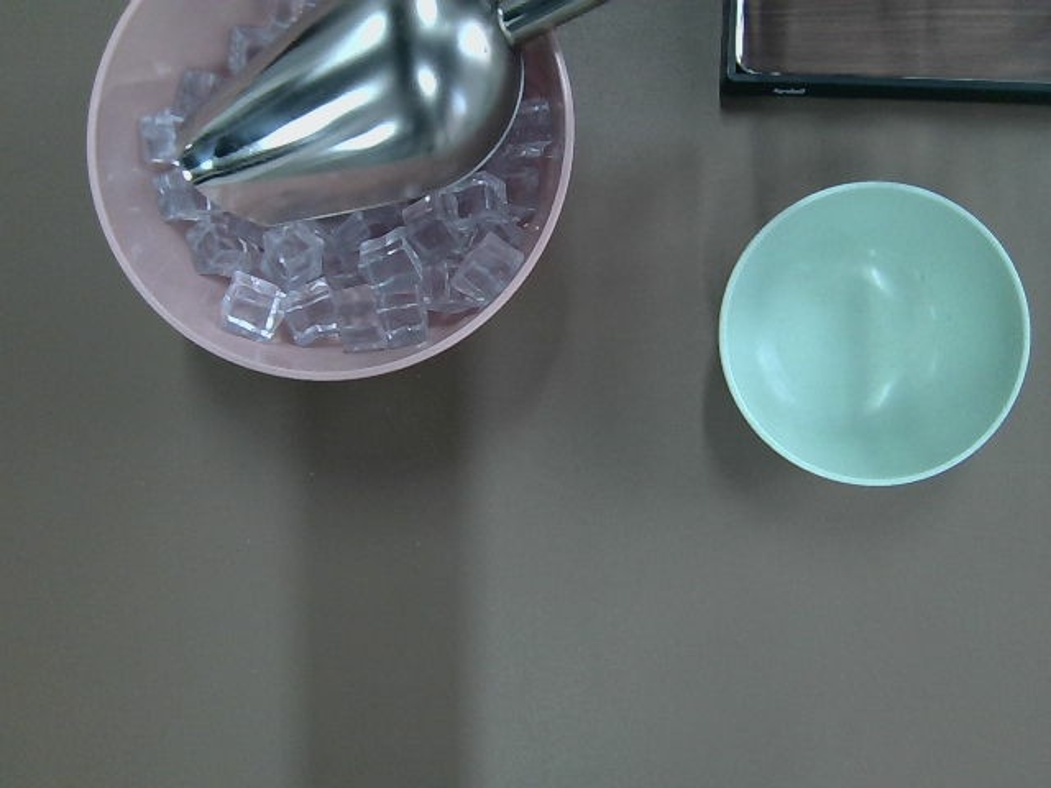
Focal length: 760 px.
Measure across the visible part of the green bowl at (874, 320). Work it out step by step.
Actual size ≈ 13.6 cm
Edges: (874, 183), (874, 485)
Size in the image = 485 − 183 = 302 px
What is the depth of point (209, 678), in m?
0.402
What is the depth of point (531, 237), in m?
0.328
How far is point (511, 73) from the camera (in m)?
0.300
